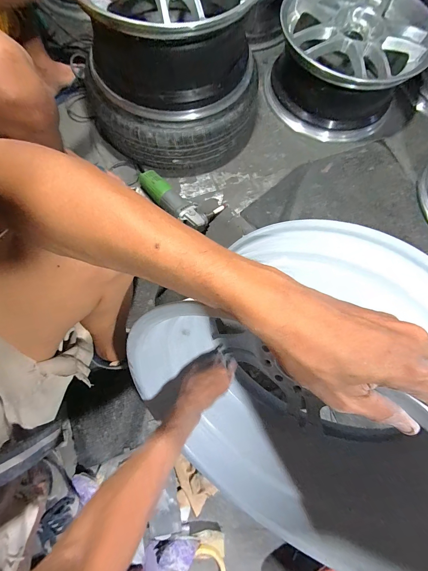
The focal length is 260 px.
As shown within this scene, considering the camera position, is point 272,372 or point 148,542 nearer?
point 272,372

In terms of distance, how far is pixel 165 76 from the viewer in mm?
639

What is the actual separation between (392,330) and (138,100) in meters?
0.793

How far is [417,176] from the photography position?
0.884 m

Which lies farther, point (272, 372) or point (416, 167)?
point (416, 167)

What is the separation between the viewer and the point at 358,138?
0.925 metres

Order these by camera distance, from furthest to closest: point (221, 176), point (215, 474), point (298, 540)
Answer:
point (221, 176), point (215, 474), point (298, 540)

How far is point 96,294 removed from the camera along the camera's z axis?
29.7cm

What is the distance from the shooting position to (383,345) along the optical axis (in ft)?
0.510

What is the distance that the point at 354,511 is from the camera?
39.2cm

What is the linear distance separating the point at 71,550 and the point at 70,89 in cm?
117.6

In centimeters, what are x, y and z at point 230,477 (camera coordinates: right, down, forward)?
(3.1, 37.8, 50.4)

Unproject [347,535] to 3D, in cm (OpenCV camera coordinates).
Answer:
(19.2, 36.1, 37.5)

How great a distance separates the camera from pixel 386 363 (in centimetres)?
15.2

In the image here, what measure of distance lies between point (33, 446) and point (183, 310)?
325 millimetres

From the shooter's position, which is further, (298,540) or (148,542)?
(148,542)

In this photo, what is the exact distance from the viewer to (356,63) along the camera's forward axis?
821mm

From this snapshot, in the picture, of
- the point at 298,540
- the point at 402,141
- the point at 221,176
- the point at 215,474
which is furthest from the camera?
the point at 402,141

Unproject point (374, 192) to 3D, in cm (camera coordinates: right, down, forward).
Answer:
(50.6, -29.2, 85.6)

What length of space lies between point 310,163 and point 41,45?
94.4 centimetres

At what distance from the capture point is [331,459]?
47.0cm

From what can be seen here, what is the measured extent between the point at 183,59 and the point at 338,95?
0.513m

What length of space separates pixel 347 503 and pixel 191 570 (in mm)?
394
